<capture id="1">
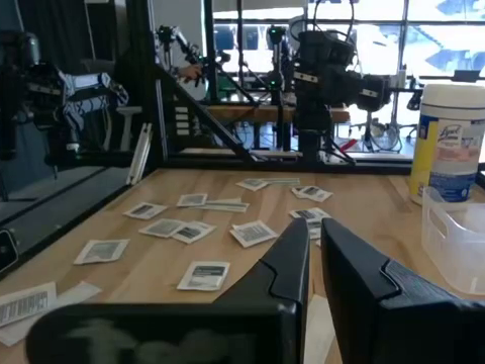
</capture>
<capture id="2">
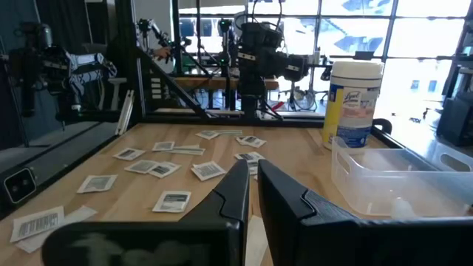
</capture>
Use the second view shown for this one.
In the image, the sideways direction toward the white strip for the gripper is left.
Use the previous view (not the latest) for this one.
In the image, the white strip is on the left.
